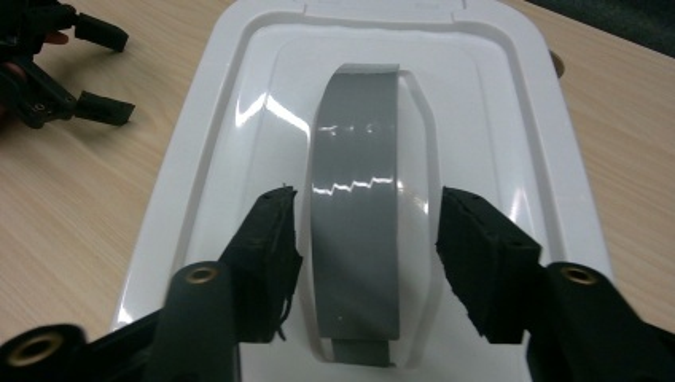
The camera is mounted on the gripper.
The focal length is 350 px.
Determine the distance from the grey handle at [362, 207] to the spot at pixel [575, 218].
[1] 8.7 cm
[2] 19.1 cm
1
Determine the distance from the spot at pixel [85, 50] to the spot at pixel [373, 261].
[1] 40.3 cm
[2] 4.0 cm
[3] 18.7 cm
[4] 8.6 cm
1
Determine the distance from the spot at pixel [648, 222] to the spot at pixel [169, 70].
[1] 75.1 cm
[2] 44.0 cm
2
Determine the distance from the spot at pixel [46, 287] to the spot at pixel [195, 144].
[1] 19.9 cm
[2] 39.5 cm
1
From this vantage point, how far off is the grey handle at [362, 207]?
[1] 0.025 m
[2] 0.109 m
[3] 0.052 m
2
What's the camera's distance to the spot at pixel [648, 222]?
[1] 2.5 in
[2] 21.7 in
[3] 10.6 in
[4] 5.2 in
3
